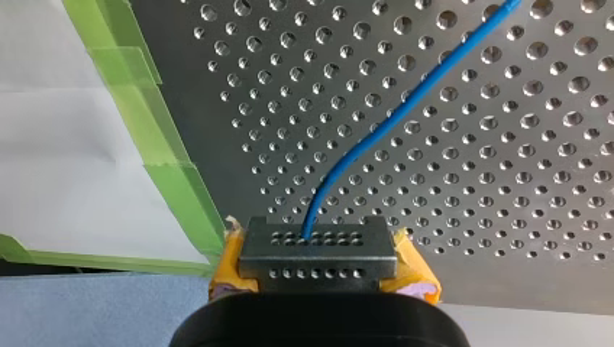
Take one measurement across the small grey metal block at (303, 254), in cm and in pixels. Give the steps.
Real size ≈ 3.5 cm
Edge pixels: (241, 254), (394, 254)
Apparent size = 394 - 241 = 153 px
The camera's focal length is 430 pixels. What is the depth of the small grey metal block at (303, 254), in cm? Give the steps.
Distance from the camera = focal length * real size / apparent size = 430 * 3.5 / 153 = 9.8 cm
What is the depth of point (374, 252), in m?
0.100
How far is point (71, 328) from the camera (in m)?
0.529
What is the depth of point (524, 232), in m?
0.294
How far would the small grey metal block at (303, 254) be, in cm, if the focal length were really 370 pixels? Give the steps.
Distance from the camera = focal length * real size / apparent size = 370 * 3.5 / 153 = 8.5 cm
